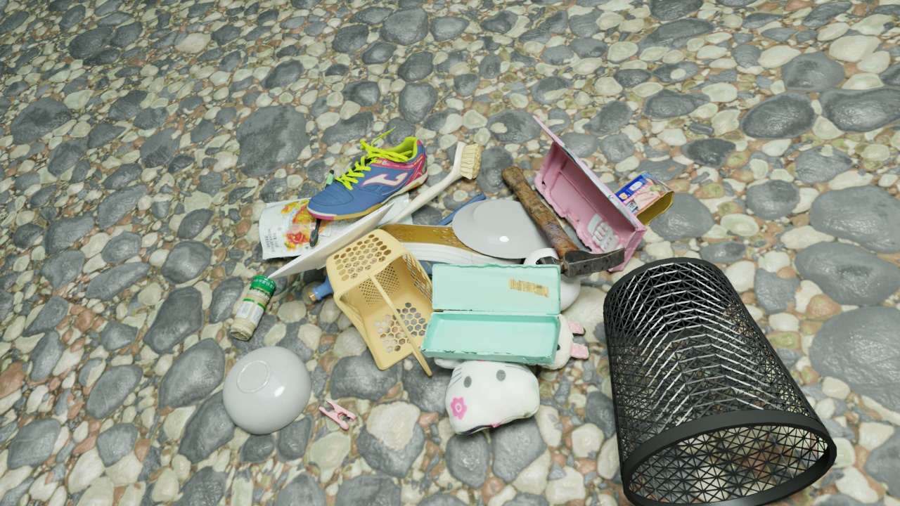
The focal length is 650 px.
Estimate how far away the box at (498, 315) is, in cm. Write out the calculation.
Opposite edges: (427, 325), (560, 324)
True size across the line of sight ≈ 17.8 cm
Size in the image = √((560 - 427)² + (325 - 324)²) = 133 px
Distance = focal length · true size / size in the image = 650 · 17.8 / 133 = 87.0 cm
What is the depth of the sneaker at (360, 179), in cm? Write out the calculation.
Opposite edges: (307, 209), (423, 144)
True size across the line of sight ≈ 23.3 cm
Size in the image = √((423 - 307)² + (209 - 144)²) = 133 px
Distance = focal length · true size / size in the image = 650 · 23.3 / 133 = 113.9 cm
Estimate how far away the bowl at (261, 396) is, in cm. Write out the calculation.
Opposite edges: (222, 390), (310, 390)
True size across the line of sight ≈ 13.3 cm
Size in the image = 310 - 222 = 88 px
Distance = focal length · true size / size in the image = 650 · 13.3 / 88 = 98.2 cm
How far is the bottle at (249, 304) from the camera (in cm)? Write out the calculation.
Opposite edges: (267, 277), (237, 339)
True size across the line of sight ≈ 11.6 cm
Size in the image = √((267 - 237)² + (339 - 277)²) = 69 px
Distance = focal length · true size / size in the image = 650 · 11.6 / 69 = 109.3 cm
